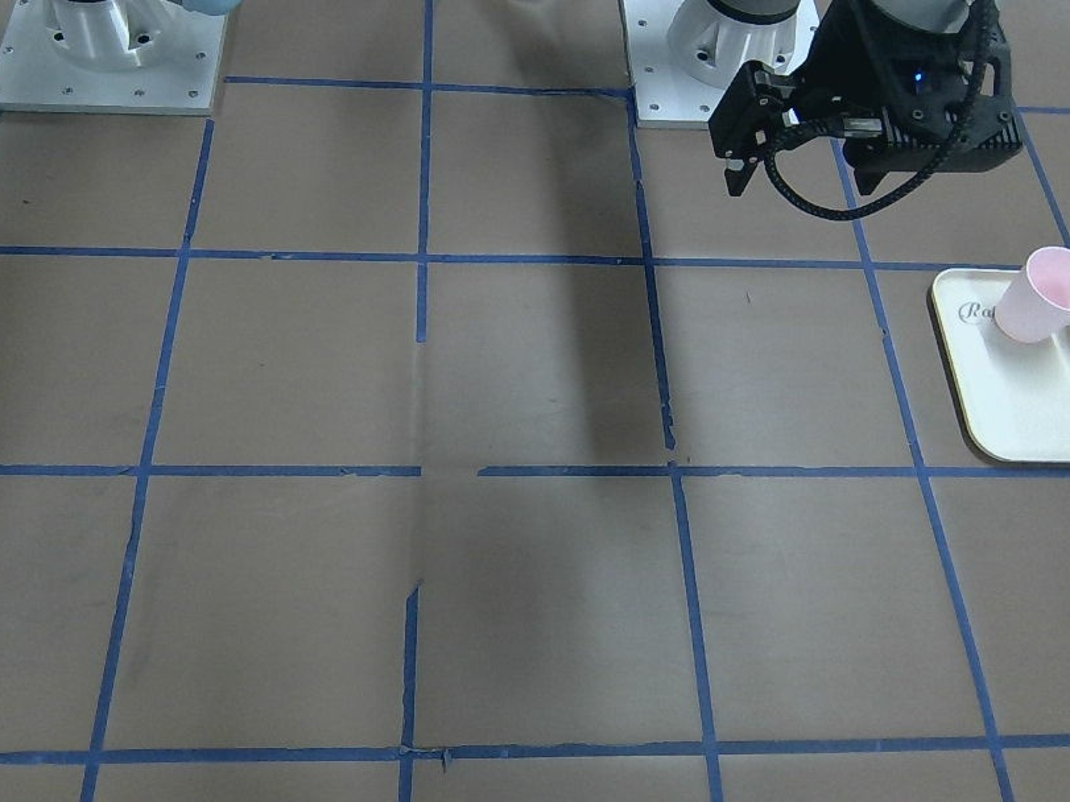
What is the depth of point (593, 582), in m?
0.808
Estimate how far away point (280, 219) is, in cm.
98.7
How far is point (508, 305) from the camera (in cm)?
94.3
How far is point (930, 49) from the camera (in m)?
0.468
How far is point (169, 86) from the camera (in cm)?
105.2
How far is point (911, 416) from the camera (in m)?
0.904
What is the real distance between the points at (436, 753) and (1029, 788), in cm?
48.0
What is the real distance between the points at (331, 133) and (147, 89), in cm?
22.0
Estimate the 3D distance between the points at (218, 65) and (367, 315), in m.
0.387
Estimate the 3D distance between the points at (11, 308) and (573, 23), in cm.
72.5
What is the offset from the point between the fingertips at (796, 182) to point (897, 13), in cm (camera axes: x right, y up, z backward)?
-0.6, 5.5, 17.0
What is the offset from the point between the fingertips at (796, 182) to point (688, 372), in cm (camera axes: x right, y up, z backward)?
-1.2, -14.1, -29.2
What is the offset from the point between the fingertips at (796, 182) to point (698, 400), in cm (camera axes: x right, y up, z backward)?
-0.4, -16.8, -27.9
